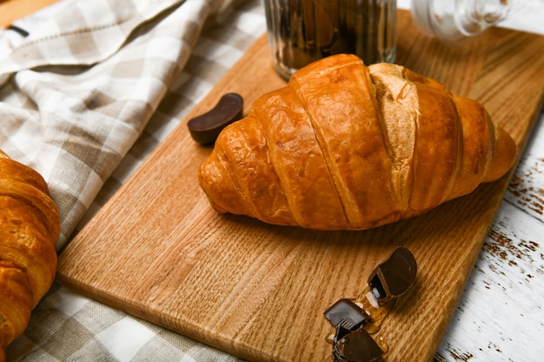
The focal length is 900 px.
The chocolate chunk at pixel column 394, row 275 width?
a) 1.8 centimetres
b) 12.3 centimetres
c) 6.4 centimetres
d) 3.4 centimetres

a) 1.8 centimetres

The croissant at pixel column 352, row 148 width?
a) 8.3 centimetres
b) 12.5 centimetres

a) 8.3 centimetres

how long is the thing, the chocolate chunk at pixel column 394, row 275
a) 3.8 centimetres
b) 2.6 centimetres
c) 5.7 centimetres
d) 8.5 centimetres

b) 2.6 centimetres

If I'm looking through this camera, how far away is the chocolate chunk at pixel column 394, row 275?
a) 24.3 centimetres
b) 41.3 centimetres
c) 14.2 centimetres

b) 41.3 centimetres

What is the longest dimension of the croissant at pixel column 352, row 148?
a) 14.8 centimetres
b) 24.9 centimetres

a) 14.8 centimetres

